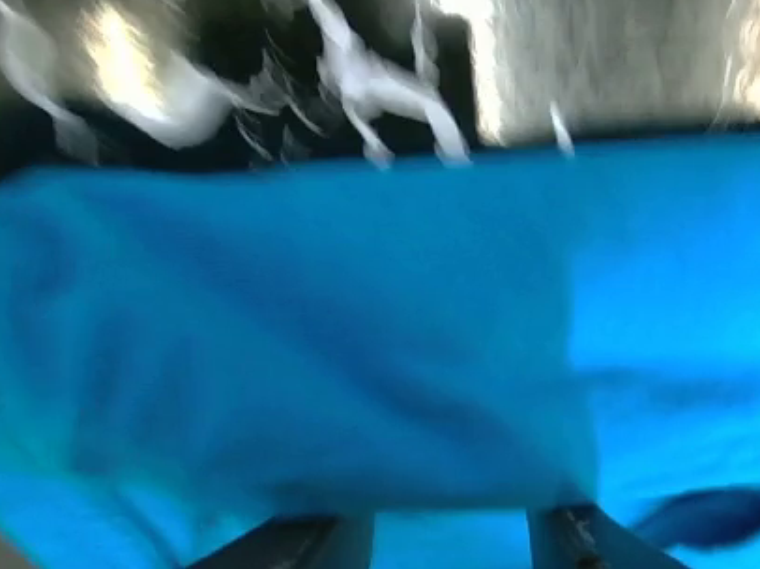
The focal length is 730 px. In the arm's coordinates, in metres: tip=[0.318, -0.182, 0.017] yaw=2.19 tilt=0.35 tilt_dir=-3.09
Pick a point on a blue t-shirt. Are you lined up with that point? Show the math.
Blue t-shirt: at (420, 304)
Spot straight below the gripper: (448, 479)
Error right in the image ~ -0.005 m
Error up in the image ~ 0.041 m
Image right, in the arm's axes = (cos(yaw), sin(yaw)) = (cos(2.19), sin(2.19)) = (-0.580, 0.814)
Image up, in the arm's axes = (-sin(yaw), cos(yaw)) = (-0.814, -0.580)
Move = error right * image right + error up * image up = -0.005 * (-0.580, 0.814) + 0.041 * (-0.814, -0.580) = (-0.030, -0.028) m
New position = tip + move = (0.318, -0.182) + (-0.030, -0.028) = (0.288, -0.210) m
Distance to move = sqrt((-0.030)**2 + (-0.028)**2) = 0.041 m
Lined up (within 0.02 m)? 0.041 >= 0.02, so no
